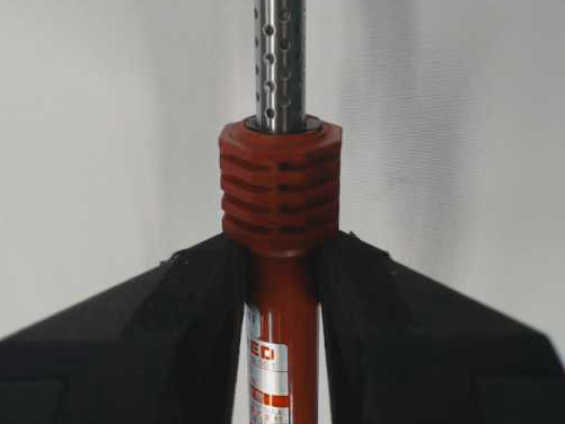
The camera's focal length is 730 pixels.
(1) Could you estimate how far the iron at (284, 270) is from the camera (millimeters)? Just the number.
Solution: 146
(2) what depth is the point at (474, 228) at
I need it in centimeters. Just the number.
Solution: 23.5
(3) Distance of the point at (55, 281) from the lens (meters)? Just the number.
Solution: 0.234
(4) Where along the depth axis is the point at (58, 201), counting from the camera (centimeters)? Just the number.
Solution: 21.4
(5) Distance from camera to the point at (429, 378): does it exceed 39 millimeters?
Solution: yes
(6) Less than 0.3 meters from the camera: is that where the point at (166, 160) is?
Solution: yes
